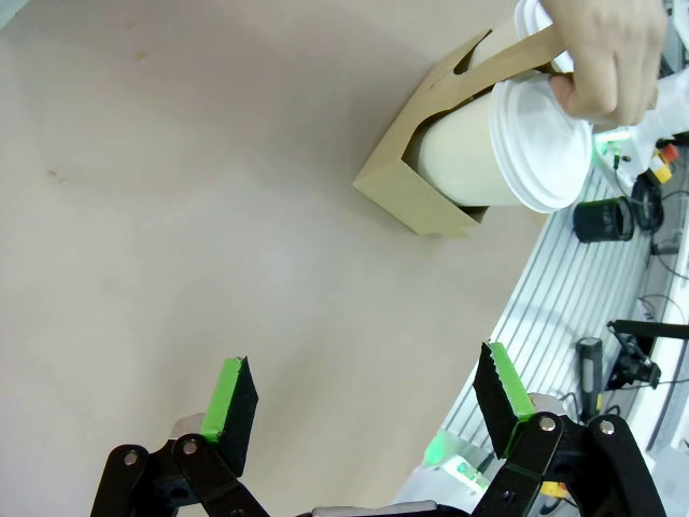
Prompt: Say whether the point at (121, 442) is located less than 40 centimeters from the camera that shot this.
Response: yes

Prompt: The point at (579, 402) vs the carrier seen at (416, 192), which is nearer the lens?
Response: the carrier seen at (416, 192)

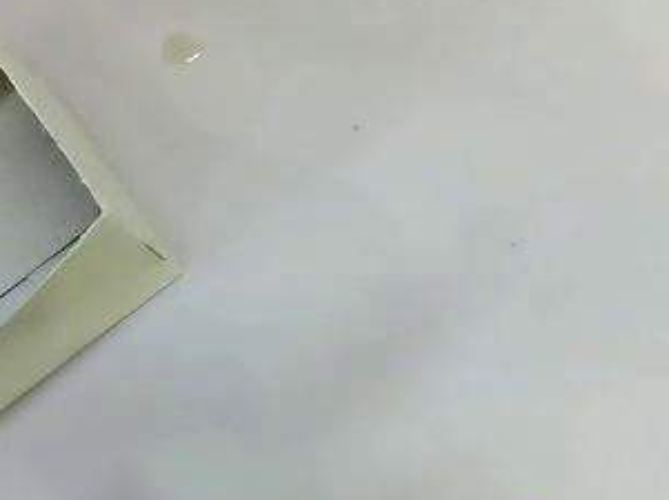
Prompt: Say whether the point at (510, 23) is located less than 10 centimeters from the camera that shot this.
Response: no

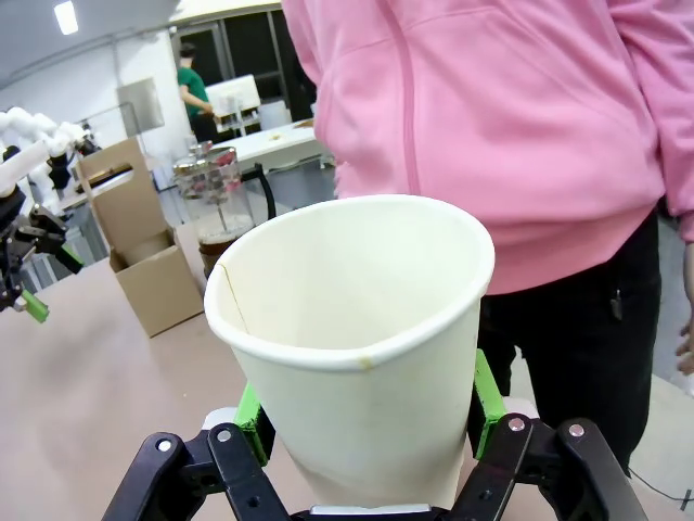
Prompt: Say whether the point at (131, 37) is located less than 200 centimeters from the camera that shot this.
Response: no

